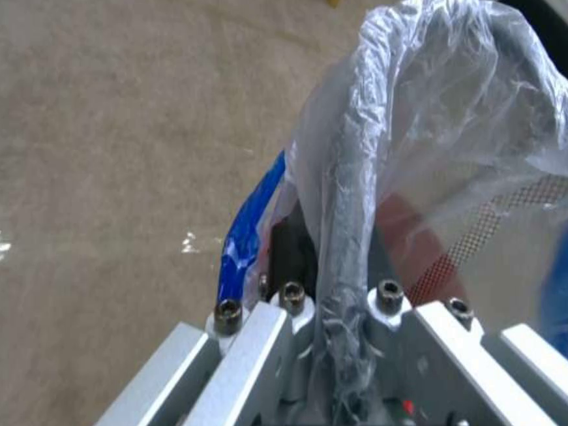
Based on this photo, what's the distance between the spot at pixel (x=171, y=154) and the spot at pixel (x=485, y=104)? Reply in plain English. -> The actual distance between the spot at pixel (x=171, y=154) and the spot at pixel (x=485, y=104) is close to 60.6cm.
Work out how far the spot at pixel (x=111, y=349) is from the spot at pixel (x=134, y=77). Reply in plain English. -> The direct distance between the spot at pixel (x=111, y=349) and the spot at pixel (x=134, y=77) works out to 46.2cm.
I'm checking: the spot at pixel (x=177, y=158) further than 30cm from the camera? (yes/no) -> Yes.
Is the spot at pixel (x=467, y=239) set back farther from the camera than the spot at pixel (x=171, y=154)? (yes/no) -> No.
how far away is the spot at pixel (x=111, y=349) from the camera in this shot
Reply in plain English. -> Relative to the camera, the spot at pixel (x=111, y=349) sits at a depth of 45.2cm.
